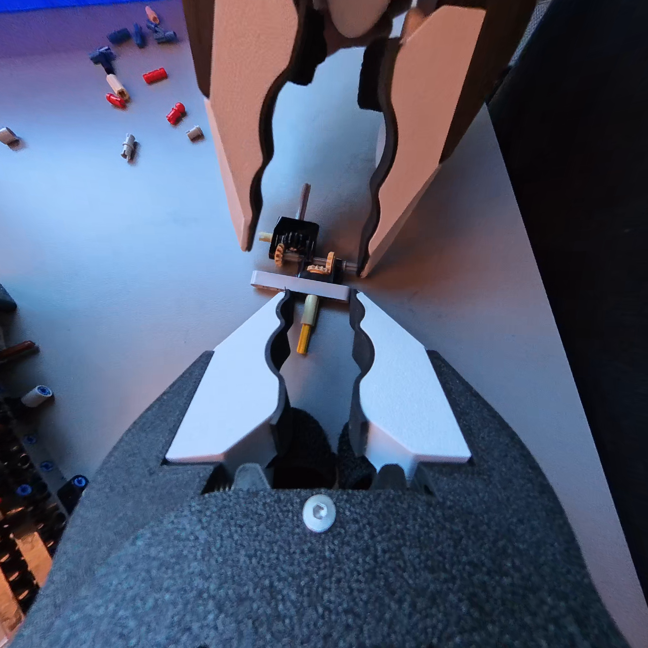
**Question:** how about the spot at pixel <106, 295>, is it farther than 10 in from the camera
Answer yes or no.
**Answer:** no

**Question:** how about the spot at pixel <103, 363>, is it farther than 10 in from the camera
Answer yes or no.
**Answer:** no

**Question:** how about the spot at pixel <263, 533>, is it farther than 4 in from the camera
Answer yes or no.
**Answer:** no

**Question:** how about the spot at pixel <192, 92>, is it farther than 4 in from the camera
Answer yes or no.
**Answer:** yes

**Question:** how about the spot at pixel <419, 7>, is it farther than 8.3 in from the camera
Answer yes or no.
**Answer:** no

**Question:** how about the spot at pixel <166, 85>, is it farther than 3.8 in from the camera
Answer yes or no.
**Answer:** yes

